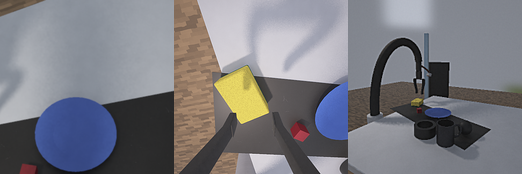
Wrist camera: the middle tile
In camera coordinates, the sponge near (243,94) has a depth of 8.0 inches.
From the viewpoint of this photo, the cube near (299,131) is 10.1 inches away.
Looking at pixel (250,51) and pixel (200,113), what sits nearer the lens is pixel (250,51).
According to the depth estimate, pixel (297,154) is 3.6 inches from the camera.
